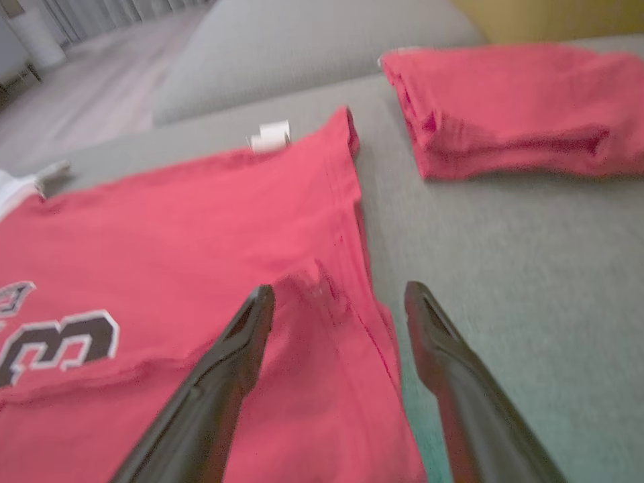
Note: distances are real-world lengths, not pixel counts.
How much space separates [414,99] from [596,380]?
0.586 feet

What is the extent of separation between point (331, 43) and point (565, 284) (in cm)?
49.7

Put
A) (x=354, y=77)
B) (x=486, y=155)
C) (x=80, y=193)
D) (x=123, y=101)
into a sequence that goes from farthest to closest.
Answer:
(x=123, y=101)
(x=354, y=77)
(x=80, y=193)
(x=486, y=155)

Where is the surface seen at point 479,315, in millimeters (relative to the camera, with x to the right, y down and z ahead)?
(71, 33, 143)

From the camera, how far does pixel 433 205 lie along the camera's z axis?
0.623 feet

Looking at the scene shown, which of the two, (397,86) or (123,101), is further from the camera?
(123,101)

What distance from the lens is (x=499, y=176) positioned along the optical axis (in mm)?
194

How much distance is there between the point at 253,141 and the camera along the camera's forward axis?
258mm

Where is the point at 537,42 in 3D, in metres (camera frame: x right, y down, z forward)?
(0.291, -0.270, 0.450)

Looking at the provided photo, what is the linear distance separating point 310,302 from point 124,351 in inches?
4.00

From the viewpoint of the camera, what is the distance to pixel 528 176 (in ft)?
0.624

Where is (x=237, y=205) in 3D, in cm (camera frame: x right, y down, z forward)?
(-5.5, -2.3, 22.2)

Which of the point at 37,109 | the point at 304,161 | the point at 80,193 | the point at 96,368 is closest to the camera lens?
the point at 96,368

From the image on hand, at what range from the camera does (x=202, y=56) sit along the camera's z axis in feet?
1.941

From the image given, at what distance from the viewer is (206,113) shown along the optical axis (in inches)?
20.72

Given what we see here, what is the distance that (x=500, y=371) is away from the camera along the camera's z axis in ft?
0.417

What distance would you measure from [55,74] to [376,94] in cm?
314.3

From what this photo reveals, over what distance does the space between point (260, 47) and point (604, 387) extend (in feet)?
1.991

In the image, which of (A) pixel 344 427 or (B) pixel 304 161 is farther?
(B) pixel 304 161

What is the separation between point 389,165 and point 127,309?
0.592ft

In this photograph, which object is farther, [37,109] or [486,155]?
[37,109]

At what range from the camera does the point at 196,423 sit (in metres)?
0.063

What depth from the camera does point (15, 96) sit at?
92.34 inches
